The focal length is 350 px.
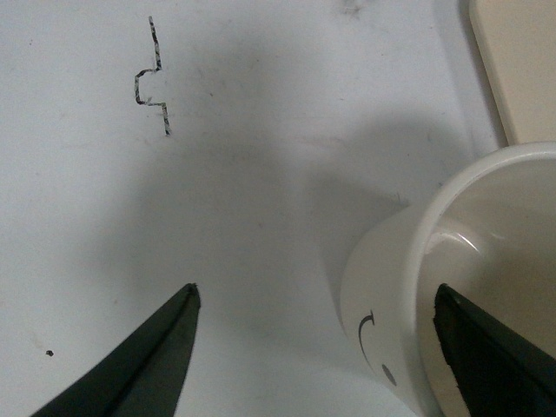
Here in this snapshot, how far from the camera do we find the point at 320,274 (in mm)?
170

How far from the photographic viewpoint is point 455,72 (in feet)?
0.645

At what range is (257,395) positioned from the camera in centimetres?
15.7

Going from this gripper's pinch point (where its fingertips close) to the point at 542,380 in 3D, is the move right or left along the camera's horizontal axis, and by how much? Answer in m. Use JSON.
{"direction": "right", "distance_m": 0.041}

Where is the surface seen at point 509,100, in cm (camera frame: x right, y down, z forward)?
(13.0, -6.4, 19.3)

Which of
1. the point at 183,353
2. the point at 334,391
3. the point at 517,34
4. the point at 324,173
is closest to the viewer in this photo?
the point at 183,353

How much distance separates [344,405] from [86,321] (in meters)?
0.125

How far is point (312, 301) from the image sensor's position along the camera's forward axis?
16.7cm

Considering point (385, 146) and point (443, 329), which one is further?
point (385, 146)

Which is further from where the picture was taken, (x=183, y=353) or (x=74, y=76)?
(x=74, y=76)

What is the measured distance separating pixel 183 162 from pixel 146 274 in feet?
0.192

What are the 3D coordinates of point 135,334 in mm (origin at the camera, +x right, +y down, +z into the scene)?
(-32, 27, 77)

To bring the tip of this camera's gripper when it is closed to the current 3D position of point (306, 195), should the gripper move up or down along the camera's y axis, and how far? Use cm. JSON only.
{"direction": "up", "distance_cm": 3.0}

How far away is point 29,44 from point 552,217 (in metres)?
0.260

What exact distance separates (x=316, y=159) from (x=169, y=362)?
5.03 inches

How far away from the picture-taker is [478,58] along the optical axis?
199 millimetres

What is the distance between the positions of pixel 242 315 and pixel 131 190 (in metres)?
0.083

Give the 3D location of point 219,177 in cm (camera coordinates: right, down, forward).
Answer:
(-3.0, -1.8, 17.7)

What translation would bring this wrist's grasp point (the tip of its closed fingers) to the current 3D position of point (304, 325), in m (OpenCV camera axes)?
(0.004, 0.032, 0.063)

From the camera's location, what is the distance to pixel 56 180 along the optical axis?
171 mm

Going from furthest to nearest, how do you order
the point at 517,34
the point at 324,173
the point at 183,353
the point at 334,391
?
the point at 517,34, the point at 324,173, the point at 334,391, the point at 183,353

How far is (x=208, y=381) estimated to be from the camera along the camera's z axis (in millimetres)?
157

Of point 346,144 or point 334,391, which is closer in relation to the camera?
point 334,391

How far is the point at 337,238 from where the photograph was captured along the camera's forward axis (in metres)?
0.174

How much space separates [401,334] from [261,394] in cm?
9.8

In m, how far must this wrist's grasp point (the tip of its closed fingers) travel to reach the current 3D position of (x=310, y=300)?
0.069

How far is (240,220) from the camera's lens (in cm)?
17.3
